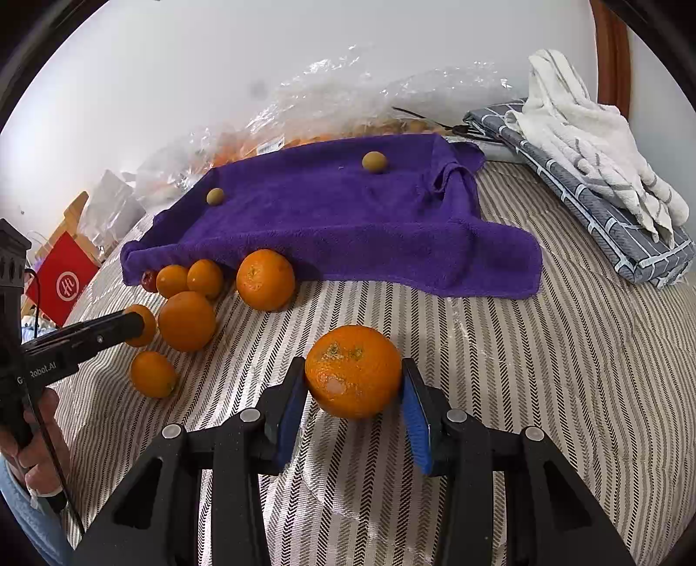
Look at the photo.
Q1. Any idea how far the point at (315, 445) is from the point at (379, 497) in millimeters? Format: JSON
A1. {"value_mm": 39}

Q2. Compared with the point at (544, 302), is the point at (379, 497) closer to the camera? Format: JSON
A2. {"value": true}

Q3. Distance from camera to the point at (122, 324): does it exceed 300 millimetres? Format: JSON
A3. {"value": false}

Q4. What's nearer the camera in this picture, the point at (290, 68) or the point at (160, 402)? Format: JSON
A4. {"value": "point at (160, 402)"}

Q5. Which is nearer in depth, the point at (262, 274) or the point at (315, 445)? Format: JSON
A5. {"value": "point at (315, 445)"}

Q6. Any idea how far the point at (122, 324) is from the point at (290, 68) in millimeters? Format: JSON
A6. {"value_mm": 471}

